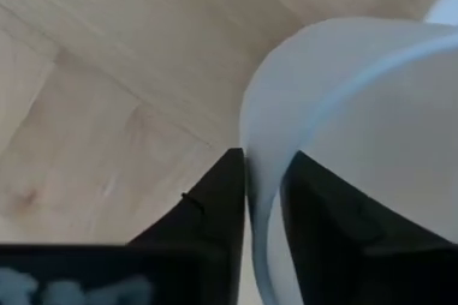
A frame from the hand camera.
Prompt: Are the gripper and the white handled mug located at 450,113 aligned to within 5 cm?
Response: No

Prompt: By how much should the gripper move forward to bring its tips level with the white handled mug located at 450,113?
Response: 5.3 cm or so.

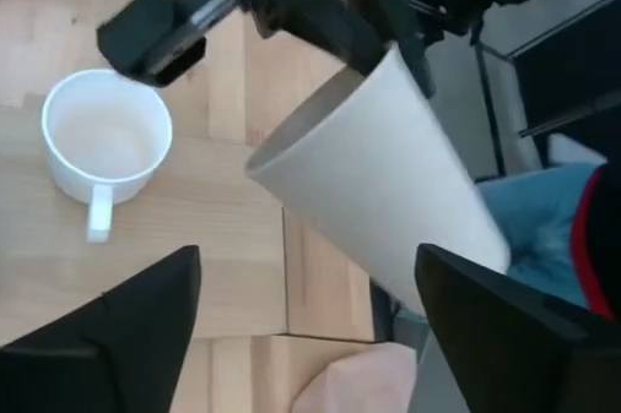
Prompt: Are the gripper and the beige cup located at 357,162 aligned to within 4 cm?
Response: Yes

Prompt: By how much should the gripper move forward to bring its tips level with the handle?
Response: 15.9 cm or so.

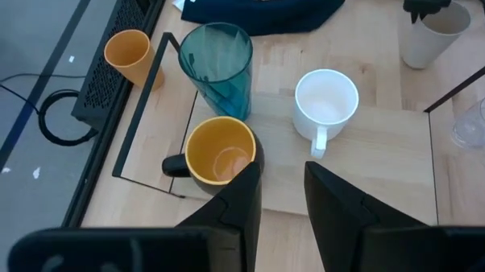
Prompt: By how much should the gripper move forward to bring its tips level with the teal tumbler?
Response: 28.6 cm or so.

